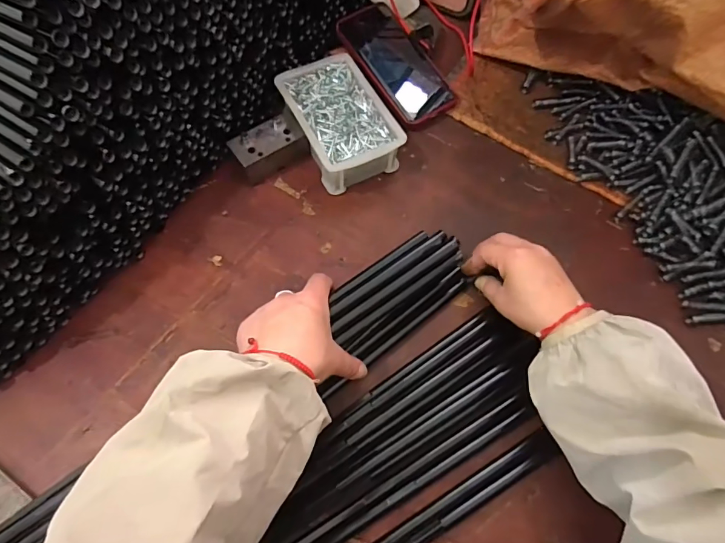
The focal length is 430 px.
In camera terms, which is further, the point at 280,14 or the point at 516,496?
the point at 280,14

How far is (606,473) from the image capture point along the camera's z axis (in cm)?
31.8

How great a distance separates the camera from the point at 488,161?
0.52 m

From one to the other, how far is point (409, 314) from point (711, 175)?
36.2cm

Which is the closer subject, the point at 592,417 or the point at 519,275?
the point at 592,417

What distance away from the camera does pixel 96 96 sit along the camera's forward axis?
35.1 cm

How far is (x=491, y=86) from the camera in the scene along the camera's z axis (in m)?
0.56

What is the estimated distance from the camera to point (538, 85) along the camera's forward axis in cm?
56.3

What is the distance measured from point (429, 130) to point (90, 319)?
0.43 metres

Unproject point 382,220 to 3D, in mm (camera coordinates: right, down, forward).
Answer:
(23, -56, 483)

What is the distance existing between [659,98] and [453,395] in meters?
0.41

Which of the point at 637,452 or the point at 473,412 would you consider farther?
the point at 473,412

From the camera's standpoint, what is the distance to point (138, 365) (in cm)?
41.0

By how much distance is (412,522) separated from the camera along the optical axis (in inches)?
13.98

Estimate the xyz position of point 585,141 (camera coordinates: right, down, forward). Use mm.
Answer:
(272, -157, 521)

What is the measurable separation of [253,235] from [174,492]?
11.41 inches

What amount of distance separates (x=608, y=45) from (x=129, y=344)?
1.982 ft

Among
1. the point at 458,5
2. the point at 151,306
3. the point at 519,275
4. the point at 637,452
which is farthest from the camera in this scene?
the point at 458,5

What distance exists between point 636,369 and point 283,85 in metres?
0.44

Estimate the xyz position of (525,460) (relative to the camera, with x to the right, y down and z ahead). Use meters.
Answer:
(0.148, 0.172, 0.381)

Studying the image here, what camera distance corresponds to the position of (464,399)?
40.5 centimetres

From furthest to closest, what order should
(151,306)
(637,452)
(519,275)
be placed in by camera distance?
(151,306) > (519,275) > (637,452)

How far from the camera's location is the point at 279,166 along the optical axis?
494 mm
